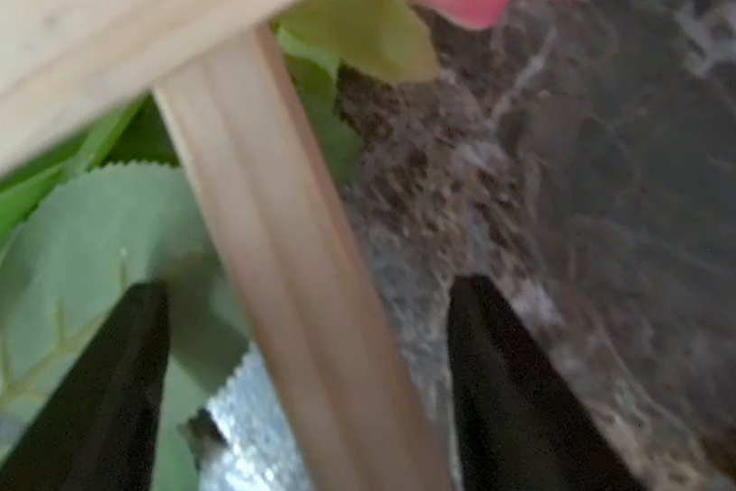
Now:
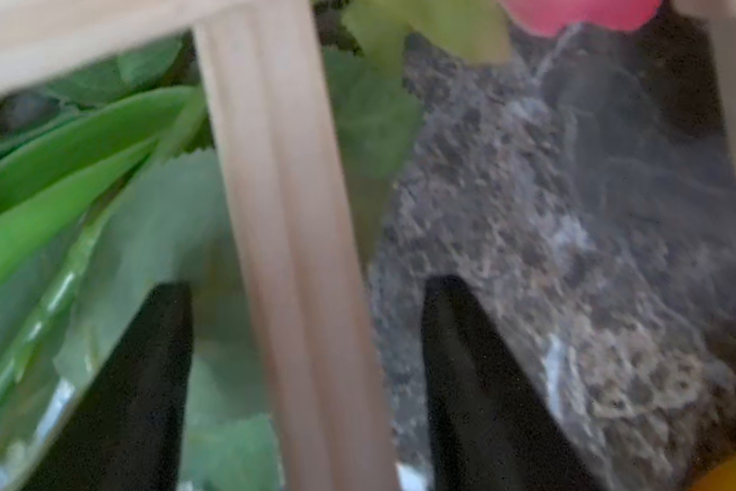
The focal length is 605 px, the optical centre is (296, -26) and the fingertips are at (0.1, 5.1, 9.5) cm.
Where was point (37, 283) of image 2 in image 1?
out of view
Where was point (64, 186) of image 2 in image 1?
out of view
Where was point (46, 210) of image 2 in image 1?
out of view
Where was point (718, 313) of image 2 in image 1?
[720, 416]
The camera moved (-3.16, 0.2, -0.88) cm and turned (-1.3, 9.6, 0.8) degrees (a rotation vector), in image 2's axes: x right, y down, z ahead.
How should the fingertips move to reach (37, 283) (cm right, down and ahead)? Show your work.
Same point in image 1: out of view, so can't triangulate
Estimated depth ≈ 10.8 cm
Right of the camera ≈ -4.6 cm
Down from the camera ≈ 5.1 cm
From the fingertips = (right, down, depth) - fingertips = (-4.6, 5.1, 10.8) - (0.1, 5.1, 9.5) = (-4.7, 0.0, 1.3) cm
Between the fingers? maybe
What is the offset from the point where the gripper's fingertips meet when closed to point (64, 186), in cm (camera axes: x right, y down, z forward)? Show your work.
Same point in image 1: out of view, so can't triangulate
Estimated depth ≈ 9.9 cm
Right of the camera ≈ -3.8 cm
Down from the camera ≈ 3.2 cm
From the fingertips = (right, down, depth) - fingertips = (-3.8, 3.2, 9.9) - (0.1, 5.1, 9.5) = (-3.9, -1.9, 0.4) cm
Between the fingers? maybe
